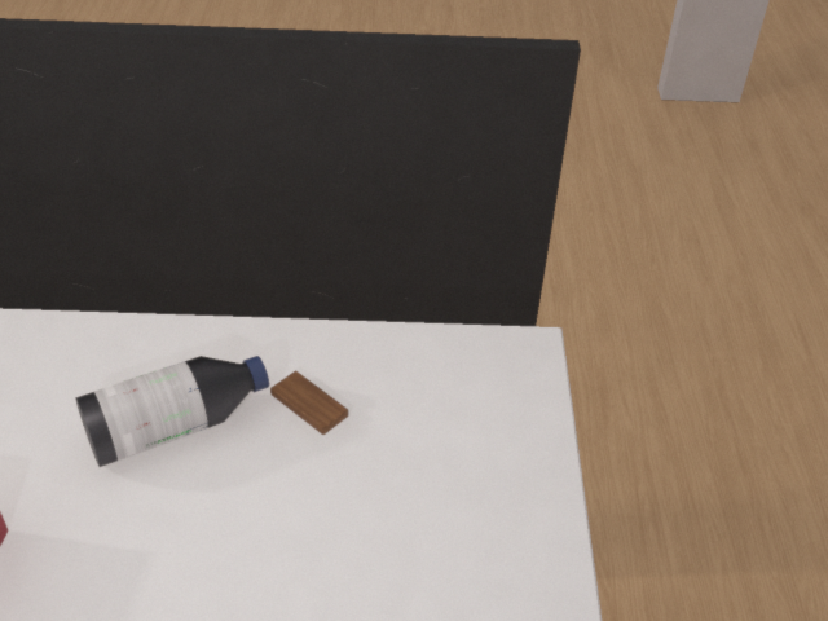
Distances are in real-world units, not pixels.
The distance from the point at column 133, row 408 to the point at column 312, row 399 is 16cm.
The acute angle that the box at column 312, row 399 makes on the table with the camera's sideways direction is 43°.
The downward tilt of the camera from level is 43°.
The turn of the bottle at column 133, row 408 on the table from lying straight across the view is 28°.
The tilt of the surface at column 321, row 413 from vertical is 90°.
